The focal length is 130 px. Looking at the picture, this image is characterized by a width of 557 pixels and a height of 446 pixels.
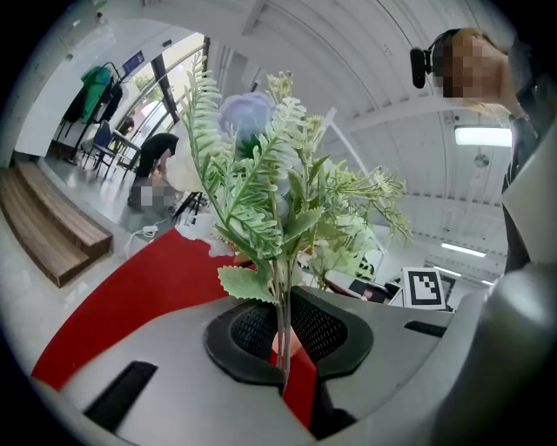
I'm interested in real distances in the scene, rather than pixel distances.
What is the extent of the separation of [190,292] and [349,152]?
130.7 centimetres

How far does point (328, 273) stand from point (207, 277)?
31.1 cm

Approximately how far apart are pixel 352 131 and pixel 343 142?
1130 mm

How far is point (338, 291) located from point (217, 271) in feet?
1.170

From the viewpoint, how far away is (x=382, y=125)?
128.6 centimetres

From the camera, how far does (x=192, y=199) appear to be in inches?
95.89

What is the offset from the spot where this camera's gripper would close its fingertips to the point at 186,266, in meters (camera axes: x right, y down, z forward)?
(-0.268, 0.069, 0.195)

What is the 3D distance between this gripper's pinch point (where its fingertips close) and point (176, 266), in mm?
334

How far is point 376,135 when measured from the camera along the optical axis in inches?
58.83

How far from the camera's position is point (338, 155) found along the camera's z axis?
3.581 feet

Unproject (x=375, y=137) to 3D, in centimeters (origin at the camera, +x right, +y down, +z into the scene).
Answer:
(141.0, -128.5, 153.0)

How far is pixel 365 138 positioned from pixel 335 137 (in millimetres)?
1324

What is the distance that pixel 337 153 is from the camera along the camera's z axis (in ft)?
3.569

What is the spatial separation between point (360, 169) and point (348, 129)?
1030mm

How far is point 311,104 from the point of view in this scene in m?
1.442

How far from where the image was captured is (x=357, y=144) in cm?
172.7

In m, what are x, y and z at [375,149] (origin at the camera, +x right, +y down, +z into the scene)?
(1.531, -1.196, 1.724)

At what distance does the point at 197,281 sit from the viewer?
0.912 ft

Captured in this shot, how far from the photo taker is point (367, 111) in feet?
4.150

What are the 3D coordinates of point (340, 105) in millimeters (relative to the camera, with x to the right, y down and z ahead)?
(817, -1621, 1381)
